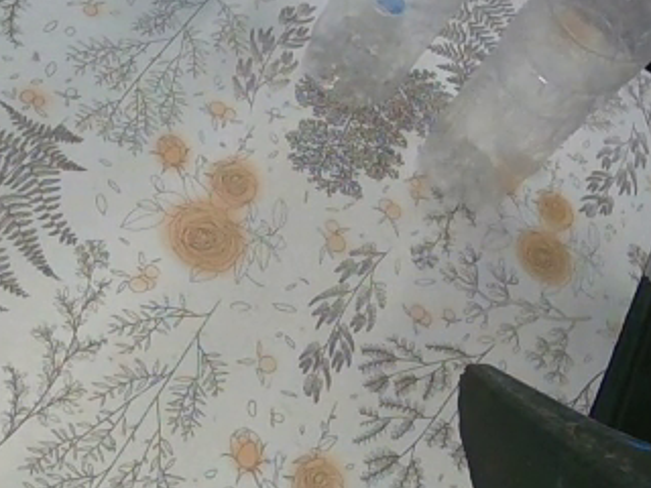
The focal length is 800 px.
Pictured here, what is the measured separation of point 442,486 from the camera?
41.0 centimetres

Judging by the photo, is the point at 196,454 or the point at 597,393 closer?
the point at 196,454

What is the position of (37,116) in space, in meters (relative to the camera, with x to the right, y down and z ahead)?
(-0.156, -0.069, 0.421)

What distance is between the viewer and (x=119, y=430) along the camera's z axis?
357 millimetres

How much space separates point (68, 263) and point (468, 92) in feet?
0.788

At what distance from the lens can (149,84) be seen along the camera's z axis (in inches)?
18.13

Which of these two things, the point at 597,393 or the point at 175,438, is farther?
the point at 597,393

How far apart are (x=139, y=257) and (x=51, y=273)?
4.6 cm

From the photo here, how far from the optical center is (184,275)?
16.10 inches

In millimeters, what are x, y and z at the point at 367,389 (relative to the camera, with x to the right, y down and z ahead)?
(21, 76, 420)

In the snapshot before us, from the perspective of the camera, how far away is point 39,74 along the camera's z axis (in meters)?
0.434

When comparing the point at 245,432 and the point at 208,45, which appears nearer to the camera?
the point at 245,432

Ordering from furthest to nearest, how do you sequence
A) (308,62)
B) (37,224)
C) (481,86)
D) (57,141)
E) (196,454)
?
1. (308,62)
2. (481,86)
3. (57,141)
4. (37,224)
5. (196,454)

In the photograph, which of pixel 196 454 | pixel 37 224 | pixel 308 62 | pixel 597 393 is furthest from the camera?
pixel 308 62

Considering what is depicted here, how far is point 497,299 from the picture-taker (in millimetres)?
485

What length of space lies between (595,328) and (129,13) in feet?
1.122

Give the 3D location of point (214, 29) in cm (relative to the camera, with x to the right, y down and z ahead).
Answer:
(-7.0, -13.4, 50.2)

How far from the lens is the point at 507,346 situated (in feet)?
1.543

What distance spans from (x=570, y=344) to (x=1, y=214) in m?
0.332

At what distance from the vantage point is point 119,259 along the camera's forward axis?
1.310 ft

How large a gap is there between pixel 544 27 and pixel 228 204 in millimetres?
182

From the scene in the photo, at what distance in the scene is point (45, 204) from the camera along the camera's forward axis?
0.397 m
